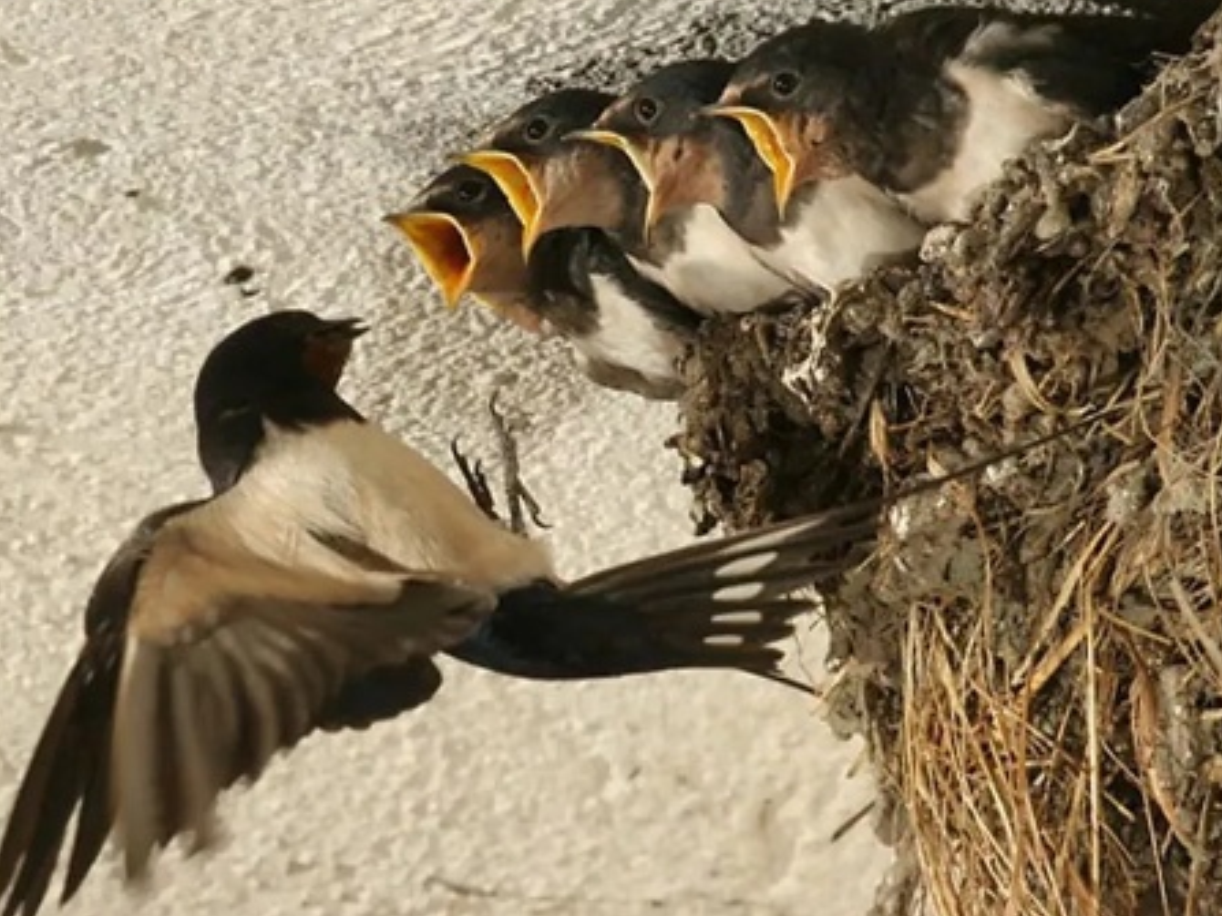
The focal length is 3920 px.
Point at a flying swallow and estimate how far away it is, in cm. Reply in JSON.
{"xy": [337, 608], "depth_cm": 61.9}
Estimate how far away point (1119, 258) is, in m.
0.659
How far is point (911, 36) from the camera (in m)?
0.673
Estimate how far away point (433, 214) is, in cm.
69.9
